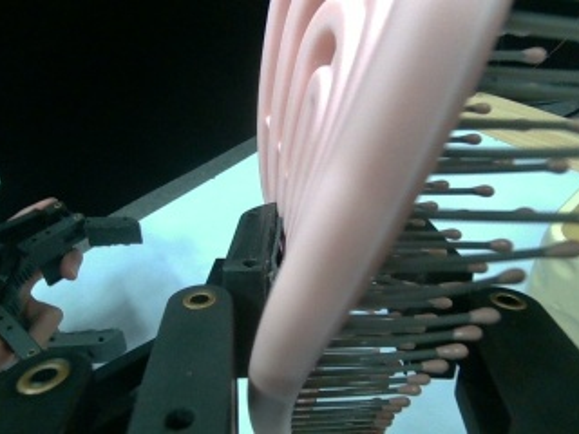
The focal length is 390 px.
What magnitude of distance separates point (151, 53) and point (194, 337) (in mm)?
1182

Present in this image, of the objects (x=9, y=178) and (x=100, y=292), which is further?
(x=9, y=178)

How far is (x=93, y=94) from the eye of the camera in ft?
3.48

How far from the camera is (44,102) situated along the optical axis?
1004mm

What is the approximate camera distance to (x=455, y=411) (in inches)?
9.64

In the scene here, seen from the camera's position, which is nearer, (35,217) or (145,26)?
(35,217)

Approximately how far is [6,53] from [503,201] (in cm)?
107.5

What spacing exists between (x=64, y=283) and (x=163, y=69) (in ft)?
2.88

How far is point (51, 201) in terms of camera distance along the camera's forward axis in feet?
1.00

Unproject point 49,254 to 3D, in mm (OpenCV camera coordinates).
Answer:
(-176, 27, 287)

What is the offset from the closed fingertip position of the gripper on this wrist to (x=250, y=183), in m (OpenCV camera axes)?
(-0.054, -0.045, 0.342)

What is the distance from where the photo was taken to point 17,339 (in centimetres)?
22.3

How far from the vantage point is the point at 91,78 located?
1035 mm

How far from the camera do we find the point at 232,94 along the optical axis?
4.264 feet

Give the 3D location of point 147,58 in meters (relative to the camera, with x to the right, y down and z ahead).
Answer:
(-0.392, -0.438, 1.084)

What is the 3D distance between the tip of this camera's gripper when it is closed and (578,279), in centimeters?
14.8

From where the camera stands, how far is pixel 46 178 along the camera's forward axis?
1124 millimetres

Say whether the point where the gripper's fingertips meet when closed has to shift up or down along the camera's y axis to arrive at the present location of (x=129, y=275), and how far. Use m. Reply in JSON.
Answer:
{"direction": "down", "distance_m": 0.053}

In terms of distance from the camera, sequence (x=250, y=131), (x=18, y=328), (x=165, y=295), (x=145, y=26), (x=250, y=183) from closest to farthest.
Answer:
(x=18, y=328)
(x=165, y=295)
(x=250, y=183)
(x=145, y=26)
(x=250, y=131)

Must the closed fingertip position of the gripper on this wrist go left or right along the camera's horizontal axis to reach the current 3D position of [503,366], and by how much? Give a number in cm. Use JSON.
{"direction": "right", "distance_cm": 2.2}

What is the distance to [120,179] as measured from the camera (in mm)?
1269

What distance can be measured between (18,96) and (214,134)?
0.57 metres

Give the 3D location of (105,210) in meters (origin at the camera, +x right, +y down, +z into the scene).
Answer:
(-0.611, -0.021, 1.309)

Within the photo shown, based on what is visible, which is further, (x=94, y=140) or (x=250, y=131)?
(x=250, y=131)

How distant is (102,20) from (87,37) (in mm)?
54

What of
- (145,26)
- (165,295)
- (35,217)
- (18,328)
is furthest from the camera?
(145,26)

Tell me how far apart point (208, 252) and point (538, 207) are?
0.998 ft
